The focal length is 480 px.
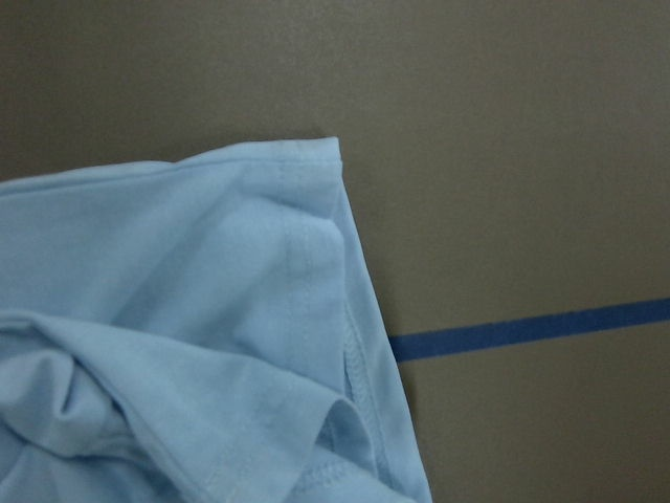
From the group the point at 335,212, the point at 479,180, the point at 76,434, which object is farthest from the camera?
the point at 479,180

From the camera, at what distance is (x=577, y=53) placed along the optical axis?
0.672 ft

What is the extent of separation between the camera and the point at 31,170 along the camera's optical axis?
14.7cm

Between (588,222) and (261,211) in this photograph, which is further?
(588,222)

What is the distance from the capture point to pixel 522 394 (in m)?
0.192

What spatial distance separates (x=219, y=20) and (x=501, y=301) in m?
0.146

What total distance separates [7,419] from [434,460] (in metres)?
0.140

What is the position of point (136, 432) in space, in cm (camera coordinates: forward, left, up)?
(13.9, 5.8, -5.2)

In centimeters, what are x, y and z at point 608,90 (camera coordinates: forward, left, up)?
(20.8, -11.8, 6.9)

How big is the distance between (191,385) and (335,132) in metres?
0.098

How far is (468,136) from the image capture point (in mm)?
189

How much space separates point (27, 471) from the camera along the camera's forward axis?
0.140 meters

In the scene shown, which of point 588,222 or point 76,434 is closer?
point 76,434

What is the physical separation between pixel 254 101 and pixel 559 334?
150 mm

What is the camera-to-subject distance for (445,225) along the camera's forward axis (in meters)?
0.185

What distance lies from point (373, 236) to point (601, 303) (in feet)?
0.346

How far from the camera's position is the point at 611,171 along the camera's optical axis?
0.207m

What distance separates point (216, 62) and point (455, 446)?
164 mm

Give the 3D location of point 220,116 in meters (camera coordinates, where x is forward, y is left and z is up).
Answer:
(0.163, 0.039, 0.045)

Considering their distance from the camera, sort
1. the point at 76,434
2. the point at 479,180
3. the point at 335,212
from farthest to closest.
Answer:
the point at 479,180, the point at 335,212, the point at 76,434

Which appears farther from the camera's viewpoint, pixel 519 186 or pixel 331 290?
pixel 519 186

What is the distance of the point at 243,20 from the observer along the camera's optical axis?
167mm

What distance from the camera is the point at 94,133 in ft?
0.501
